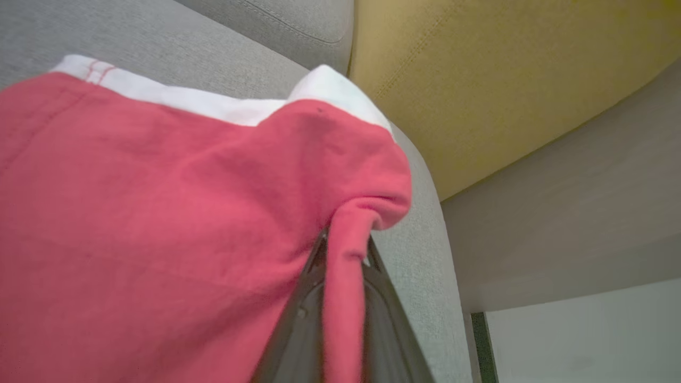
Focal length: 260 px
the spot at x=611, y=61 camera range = 28.5 cm
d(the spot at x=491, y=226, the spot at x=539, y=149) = 15.0 cm
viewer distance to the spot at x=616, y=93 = 31.9 cm
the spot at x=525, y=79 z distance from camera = 31.0 cm
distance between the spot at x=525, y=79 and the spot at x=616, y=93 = 13.2 cm
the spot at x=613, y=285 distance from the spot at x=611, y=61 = 38.8 cm
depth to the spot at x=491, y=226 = 47.9 cm
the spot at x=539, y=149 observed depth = 43.0 cm
